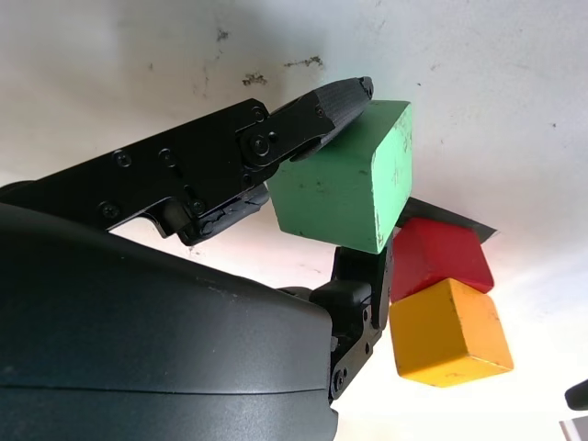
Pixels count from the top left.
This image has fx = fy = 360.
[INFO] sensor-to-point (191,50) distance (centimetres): 16.2
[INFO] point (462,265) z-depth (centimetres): 22.2
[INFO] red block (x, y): (436,258)
